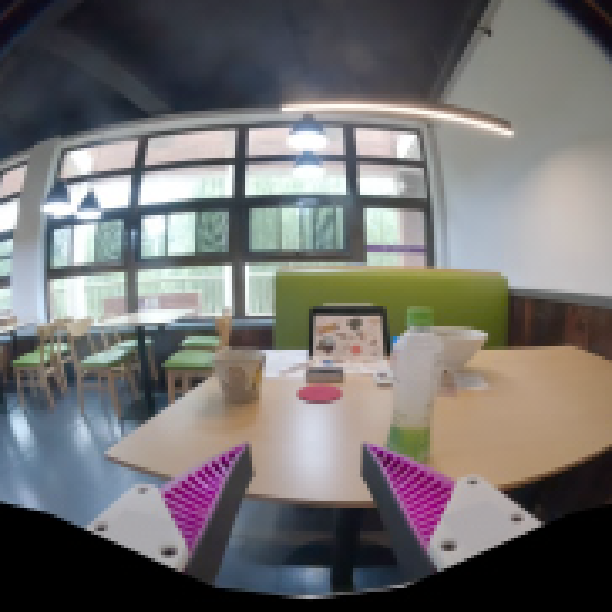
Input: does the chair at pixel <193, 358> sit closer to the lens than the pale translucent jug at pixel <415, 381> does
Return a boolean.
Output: false
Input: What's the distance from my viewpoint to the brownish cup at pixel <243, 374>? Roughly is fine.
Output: Somewhere near 0.5 m.
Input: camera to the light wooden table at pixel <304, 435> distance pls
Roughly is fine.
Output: Maybe 0.4 m.
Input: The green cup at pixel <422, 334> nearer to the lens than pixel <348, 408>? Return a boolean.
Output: true
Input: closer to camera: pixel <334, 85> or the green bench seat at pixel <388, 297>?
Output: The green bench seat at pixel <388, 297>, by the look of it.
